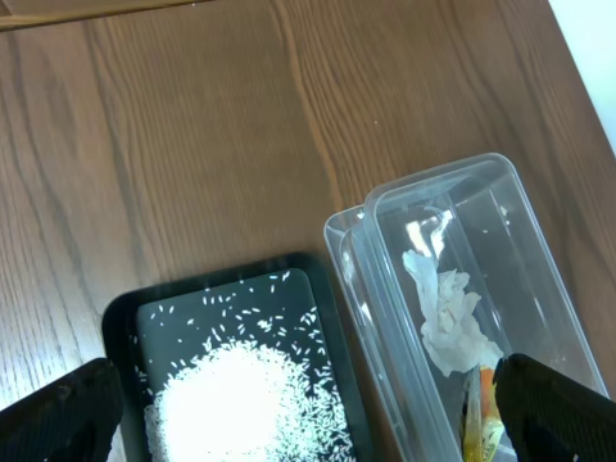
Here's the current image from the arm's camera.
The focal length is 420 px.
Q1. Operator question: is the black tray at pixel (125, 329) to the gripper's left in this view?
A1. yep

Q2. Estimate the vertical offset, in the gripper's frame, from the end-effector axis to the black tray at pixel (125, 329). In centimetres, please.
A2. 16.3 down

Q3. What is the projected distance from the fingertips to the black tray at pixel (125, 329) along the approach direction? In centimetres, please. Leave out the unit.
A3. 21.6

